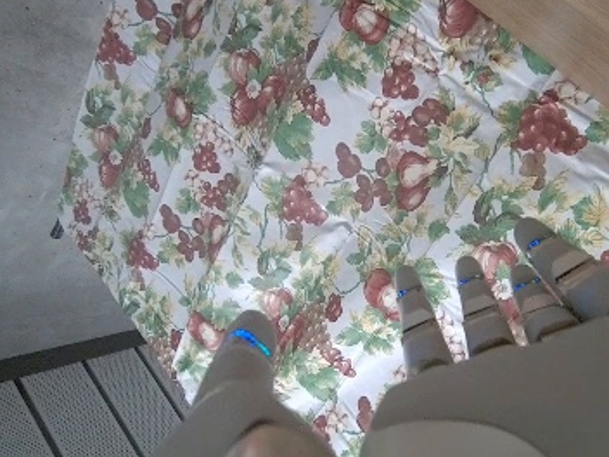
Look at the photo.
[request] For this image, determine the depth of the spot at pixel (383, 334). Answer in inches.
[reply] 23.4
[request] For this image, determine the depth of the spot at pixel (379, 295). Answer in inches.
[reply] 23.0
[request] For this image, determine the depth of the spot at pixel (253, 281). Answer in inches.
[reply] 30.0
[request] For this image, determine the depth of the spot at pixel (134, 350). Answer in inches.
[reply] 63.2
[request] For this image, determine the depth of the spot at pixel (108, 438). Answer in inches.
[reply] 51.5
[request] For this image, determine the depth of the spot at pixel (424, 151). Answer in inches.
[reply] 23.3
